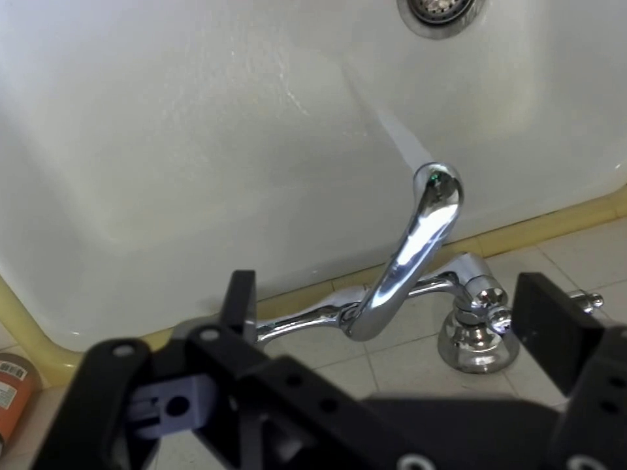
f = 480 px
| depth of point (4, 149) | 54.8 cm. |
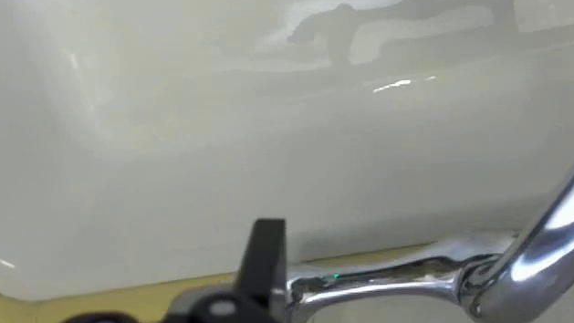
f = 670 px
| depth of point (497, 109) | 55.5 cm. |
